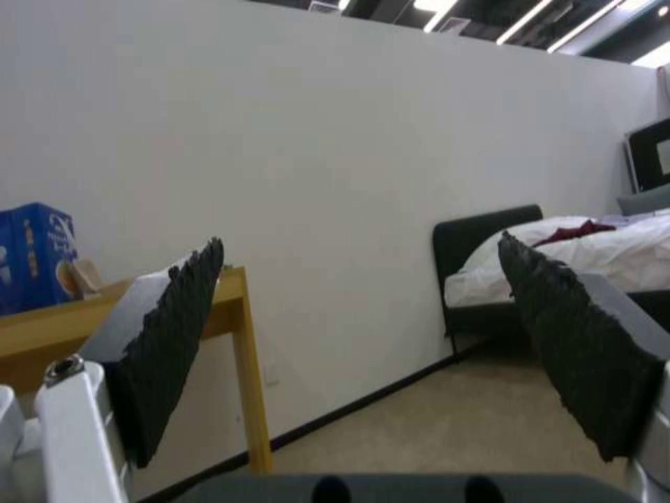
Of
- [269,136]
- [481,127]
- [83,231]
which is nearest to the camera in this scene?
[83,231]

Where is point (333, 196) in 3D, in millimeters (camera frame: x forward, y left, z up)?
(2247, 18, 270)

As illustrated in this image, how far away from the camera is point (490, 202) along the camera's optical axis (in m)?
2.887

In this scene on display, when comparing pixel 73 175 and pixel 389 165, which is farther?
pixel 389 165

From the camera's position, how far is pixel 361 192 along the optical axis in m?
2.345

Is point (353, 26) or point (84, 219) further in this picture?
point (353, 26)

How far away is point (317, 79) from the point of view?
2.320 m

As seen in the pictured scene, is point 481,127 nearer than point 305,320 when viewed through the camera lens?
No

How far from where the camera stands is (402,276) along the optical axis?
2.391 m

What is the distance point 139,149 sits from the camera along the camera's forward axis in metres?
1.782

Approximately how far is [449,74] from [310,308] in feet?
6.462

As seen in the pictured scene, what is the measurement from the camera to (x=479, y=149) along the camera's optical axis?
291.9 centimetres

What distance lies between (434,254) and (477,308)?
44.2 centimetres

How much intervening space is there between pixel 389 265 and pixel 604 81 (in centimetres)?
361.6

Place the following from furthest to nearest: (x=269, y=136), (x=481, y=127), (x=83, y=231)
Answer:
(x=481, y=127)
(x=269, y=136)
(x=83, y=231)

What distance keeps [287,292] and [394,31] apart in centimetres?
177.4

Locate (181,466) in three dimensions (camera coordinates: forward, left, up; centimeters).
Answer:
(173.7, 79.5, -83.2)

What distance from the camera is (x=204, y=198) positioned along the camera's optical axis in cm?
189.4

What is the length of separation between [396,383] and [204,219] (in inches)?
56.14

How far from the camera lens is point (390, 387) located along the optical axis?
2226 mm

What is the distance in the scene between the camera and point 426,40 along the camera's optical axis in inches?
110.74

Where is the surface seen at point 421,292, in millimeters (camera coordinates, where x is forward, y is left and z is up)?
(2442, -616, -222)

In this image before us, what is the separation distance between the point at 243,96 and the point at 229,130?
0.197 meters
